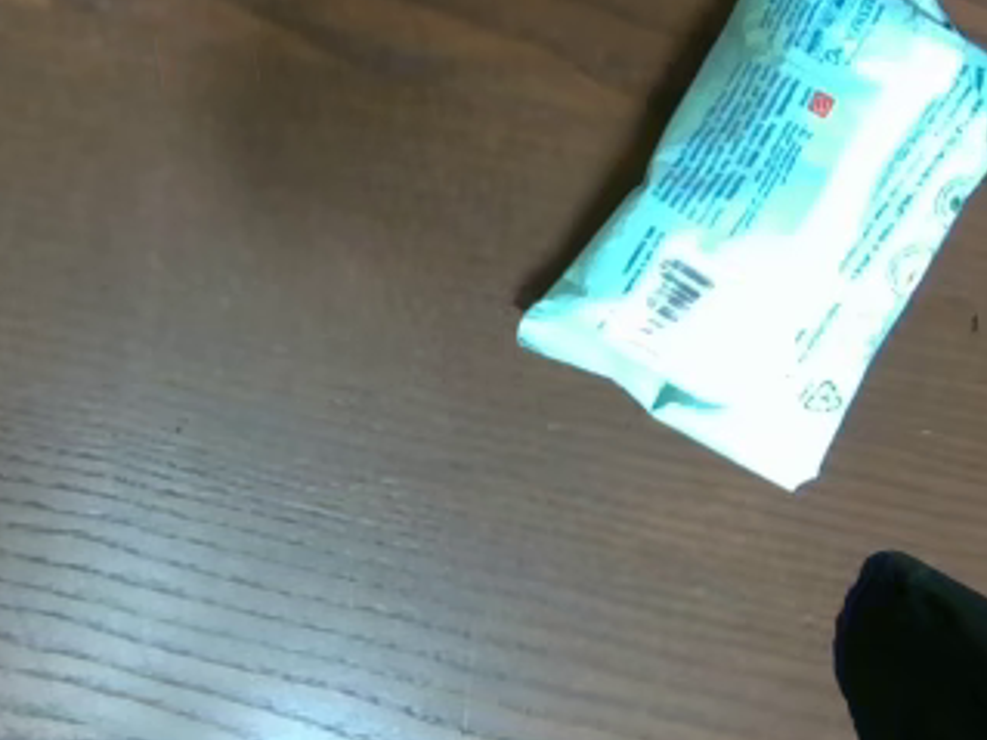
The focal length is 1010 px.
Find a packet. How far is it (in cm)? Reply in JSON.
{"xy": [731, 295], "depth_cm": 23.9}
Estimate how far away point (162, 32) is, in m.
0.261
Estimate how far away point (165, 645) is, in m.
0.260
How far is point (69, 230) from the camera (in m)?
0.260
